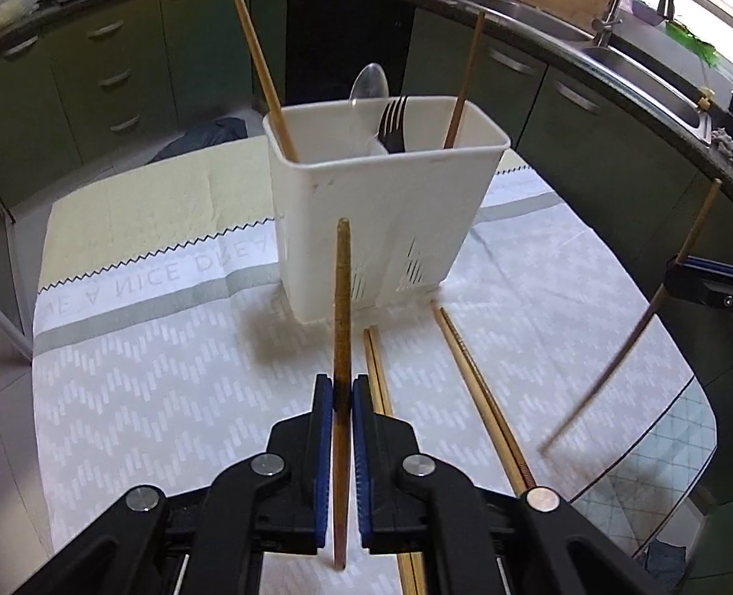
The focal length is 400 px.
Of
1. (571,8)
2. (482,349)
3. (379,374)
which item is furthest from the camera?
(571,8)

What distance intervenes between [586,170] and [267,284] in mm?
812

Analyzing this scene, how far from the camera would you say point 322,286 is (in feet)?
0.912

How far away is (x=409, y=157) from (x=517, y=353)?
0.205 m

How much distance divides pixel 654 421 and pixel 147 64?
5.966 feet

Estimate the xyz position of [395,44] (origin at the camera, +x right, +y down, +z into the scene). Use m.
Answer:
(0.098, -0.738, 0.994)

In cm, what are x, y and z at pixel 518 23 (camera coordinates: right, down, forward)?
(39.0, -66.9, 76.0)

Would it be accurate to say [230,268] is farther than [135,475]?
Yes

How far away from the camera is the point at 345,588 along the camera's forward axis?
207 millimetres

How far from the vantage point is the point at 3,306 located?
0.826 m

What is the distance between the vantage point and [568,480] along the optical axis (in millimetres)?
265

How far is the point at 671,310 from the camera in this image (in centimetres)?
75.8

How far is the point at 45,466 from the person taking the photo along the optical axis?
0.688 ft

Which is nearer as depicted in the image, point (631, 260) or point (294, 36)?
point (631, 260)

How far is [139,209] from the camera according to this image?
368 mm

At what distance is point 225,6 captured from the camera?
1256 mm

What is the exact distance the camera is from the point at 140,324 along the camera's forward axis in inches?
11.59

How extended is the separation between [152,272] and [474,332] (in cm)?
29.2

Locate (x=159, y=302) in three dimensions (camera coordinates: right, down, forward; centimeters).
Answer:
(-17.7, 0.5, 30.9)

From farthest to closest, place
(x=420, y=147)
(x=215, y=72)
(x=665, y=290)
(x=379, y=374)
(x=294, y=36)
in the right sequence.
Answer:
1. (x=215, y=72)
2. (x=294, y=36)
3. (x=379, y=374)
4. (x=420, y=147)
5. (x=665, y=290)

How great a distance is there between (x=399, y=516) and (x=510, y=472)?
0.238 m

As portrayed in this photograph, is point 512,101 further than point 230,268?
Yes

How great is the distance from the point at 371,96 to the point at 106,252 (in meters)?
0.290
